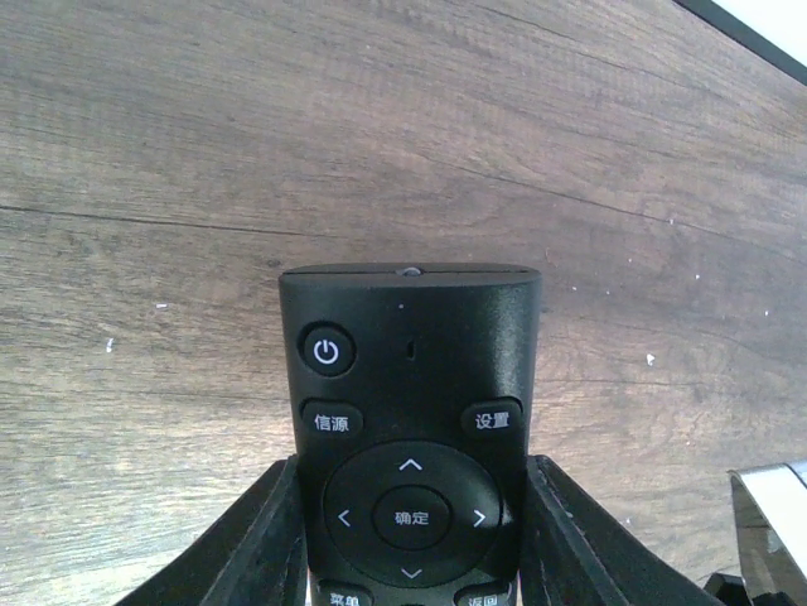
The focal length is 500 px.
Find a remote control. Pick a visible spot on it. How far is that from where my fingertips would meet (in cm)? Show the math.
Where the fingertips would meet: pixel (411, 487), depth ≈ 9.5 cm
Remote control: pixel (410, 360), depth ≈ 7.7 cm
Ahead = object depth − fingertip depth = 7.7 − 9.5 = -1.8 cm
Right of the fingertips ≈ 0.0 cm
Down from the fingertips ≈ -2.6 cm
Distance = √(ahead² + right² + down²) = √((-1.8)² + 0.0² + (-2.6)²) = 3.2 cm
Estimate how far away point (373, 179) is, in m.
0.250
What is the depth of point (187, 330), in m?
0.208
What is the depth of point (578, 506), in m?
0.074
